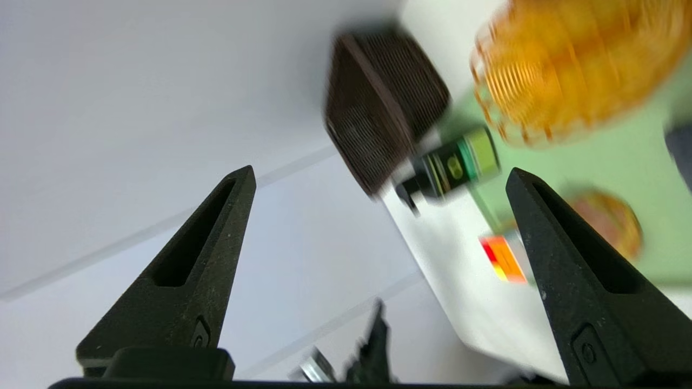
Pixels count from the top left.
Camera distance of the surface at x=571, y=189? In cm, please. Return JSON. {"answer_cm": 36.5}
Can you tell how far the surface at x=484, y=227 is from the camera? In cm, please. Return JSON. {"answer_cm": 54.9}
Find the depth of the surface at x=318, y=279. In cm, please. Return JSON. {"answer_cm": 87.2}
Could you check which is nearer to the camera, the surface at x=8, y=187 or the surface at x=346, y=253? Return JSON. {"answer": "surface at x=8, y=187"}
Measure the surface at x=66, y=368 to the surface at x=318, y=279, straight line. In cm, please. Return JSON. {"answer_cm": 56.1}
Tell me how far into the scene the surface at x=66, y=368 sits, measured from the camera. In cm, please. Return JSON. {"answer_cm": 73.5}
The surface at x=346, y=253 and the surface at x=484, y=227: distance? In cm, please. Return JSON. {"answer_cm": 42.5}
